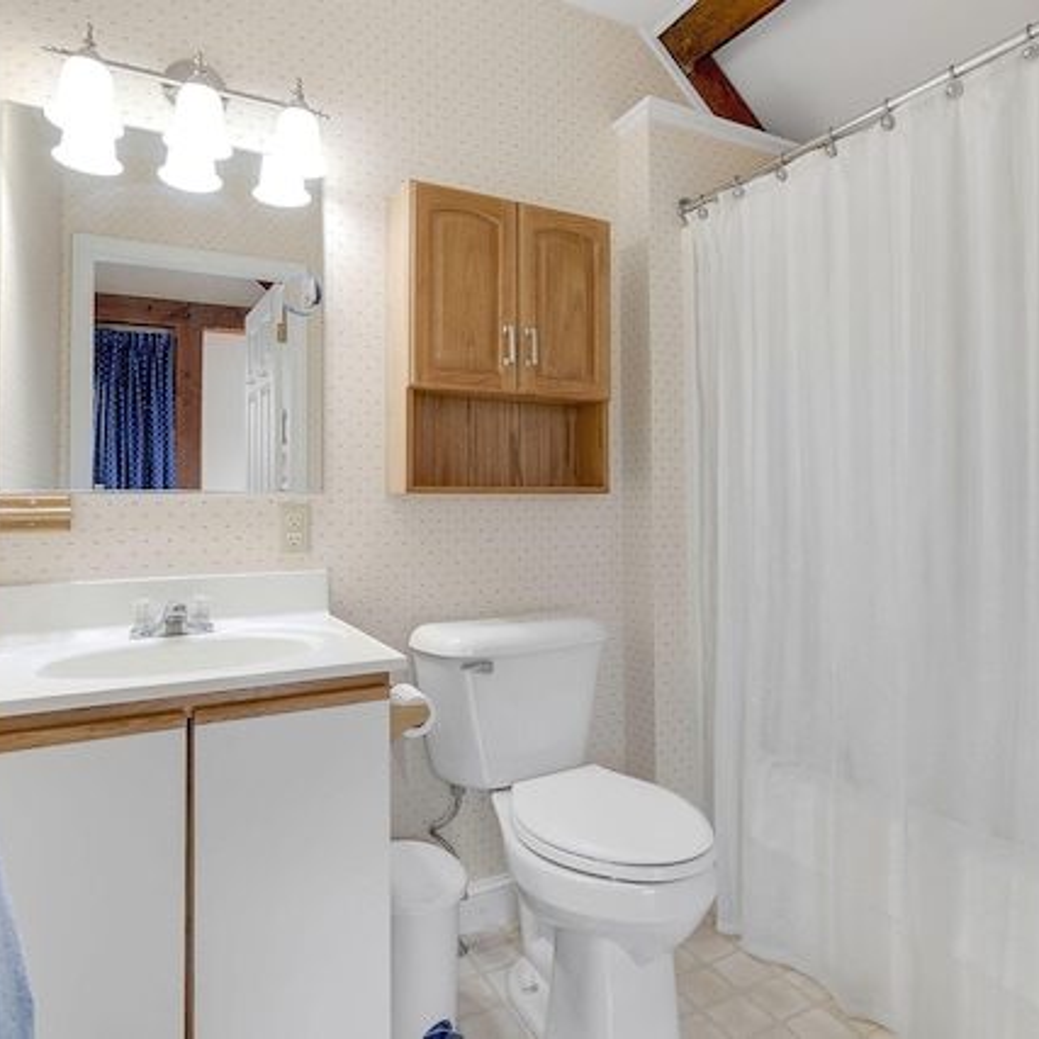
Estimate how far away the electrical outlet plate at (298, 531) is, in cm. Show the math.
Edge pixels: (296, 501), (298, 555)
Actual size ≈ 13.0 cm
Size in pixels = √((298 − 296)² + (555 − 501)²) = 54 px
Focal length ≈ 770 px
Depth = focal length × actual size ÷ size in pixels = 770 × 13.0 ÷ 54 = 185.4 cm
